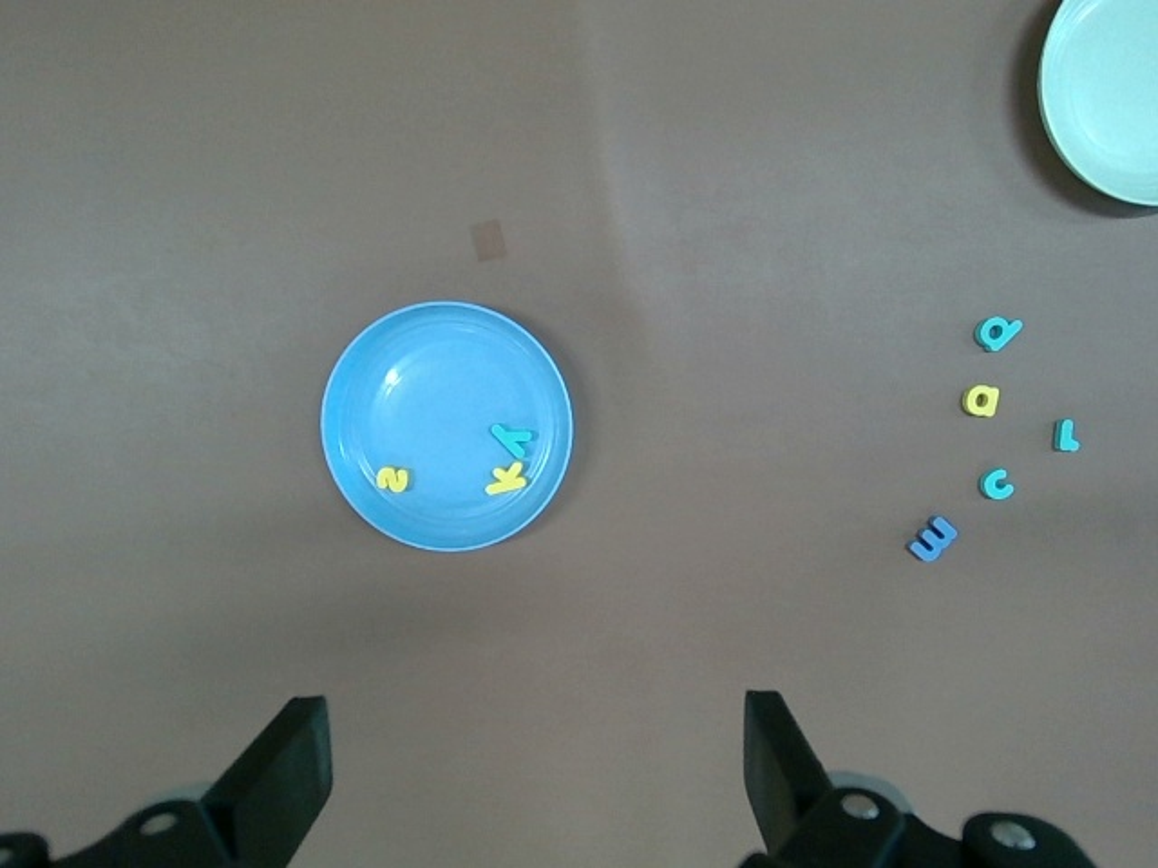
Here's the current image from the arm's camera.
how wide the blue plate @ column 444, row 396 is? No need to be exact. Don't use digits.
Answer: twenty centimetres
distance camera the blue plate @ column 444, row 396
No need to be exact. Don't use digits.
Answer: fifty-seven centimetres
